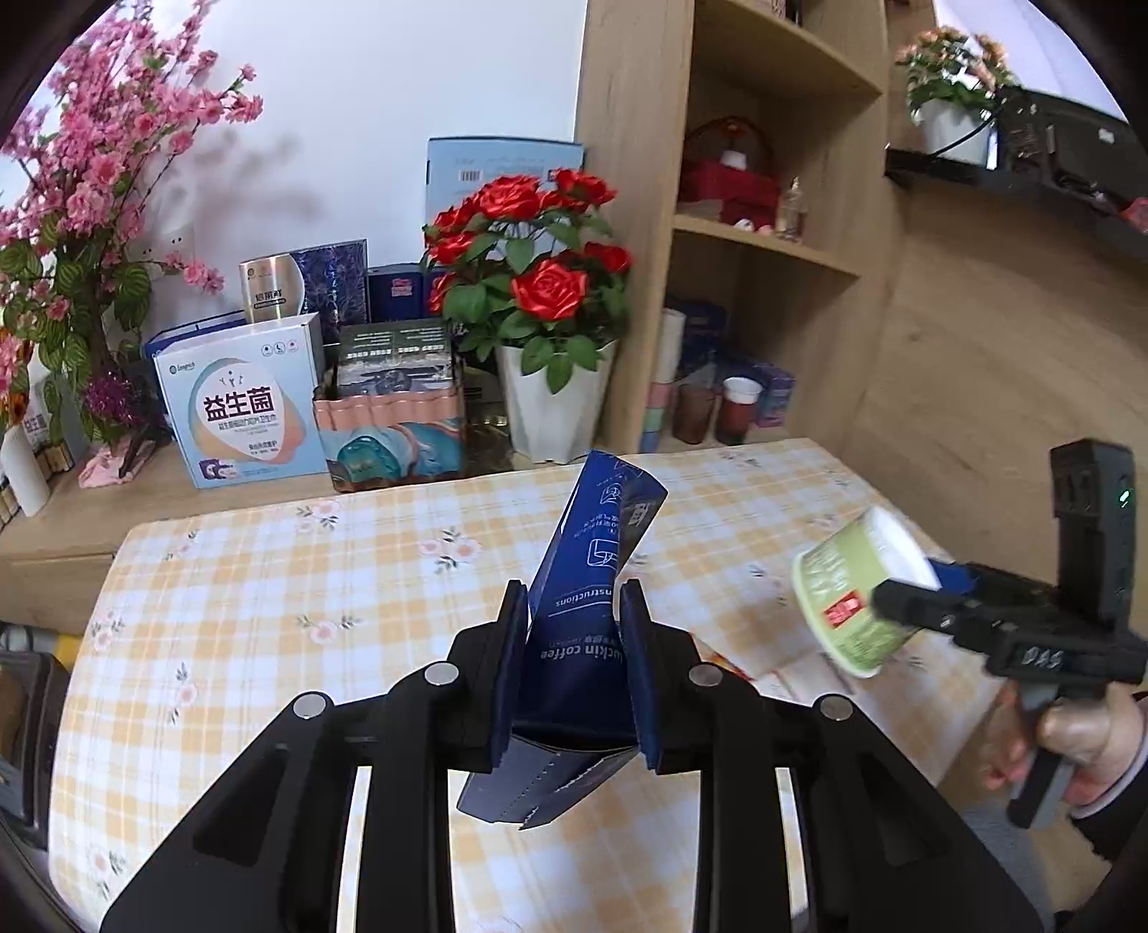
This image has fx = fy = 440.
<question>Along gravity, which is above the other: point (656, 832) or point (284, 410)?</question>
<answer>point (284, 410)</answer>
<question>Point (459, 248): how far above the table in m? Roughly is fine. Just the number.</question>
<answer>0.29</answer>
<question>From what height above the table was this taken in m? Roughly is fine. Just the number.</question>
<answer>0.34</answer>
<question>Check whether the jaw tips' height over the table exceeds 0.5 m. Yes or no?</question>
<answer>no</answer>
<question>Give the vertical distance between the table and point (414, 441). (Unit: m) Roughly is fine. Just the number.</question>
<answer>0.05</answer>
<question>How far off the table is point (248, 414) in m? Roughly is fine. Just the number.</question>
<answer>0.09</answer>
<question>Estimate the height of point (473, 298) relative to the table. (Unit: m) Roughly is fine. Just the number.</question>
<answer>0.24</answer>
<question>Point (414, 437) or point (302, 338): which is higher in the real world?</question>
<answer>point (302, 338)</answer>
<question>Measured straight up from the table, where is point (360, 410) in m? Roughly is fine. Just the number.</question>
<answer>0.10</answer>
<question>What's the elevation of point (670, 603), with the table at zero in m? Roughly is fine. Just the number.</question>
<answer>0.00</answer>
